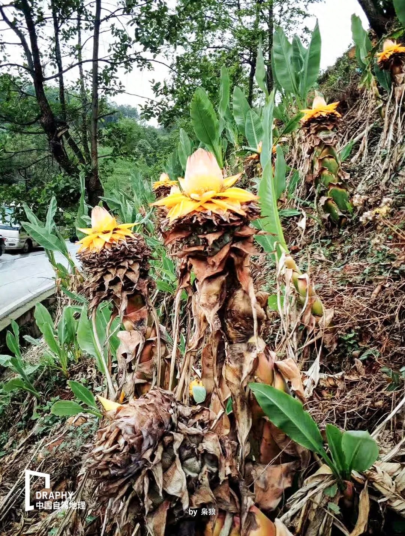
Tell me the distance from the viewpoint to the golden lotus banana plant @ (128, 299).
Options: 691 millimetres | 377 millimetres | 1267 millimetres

1267 millimetres

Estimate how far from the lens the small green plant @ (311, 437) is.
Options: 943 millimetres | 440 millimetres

943 millimetres

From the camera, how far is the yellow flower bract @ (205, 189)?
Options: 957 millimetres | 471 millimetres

957 millimetres

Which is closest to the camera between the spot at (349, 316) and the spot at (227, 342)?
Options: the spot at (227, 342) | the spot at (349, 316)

the spot at (227, 342)

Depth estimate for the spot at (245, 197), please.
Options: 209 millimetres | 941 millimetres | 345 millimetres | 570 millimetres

941 millimetres

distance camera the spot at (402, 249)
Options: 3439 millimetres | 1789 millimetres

1789 millimetres

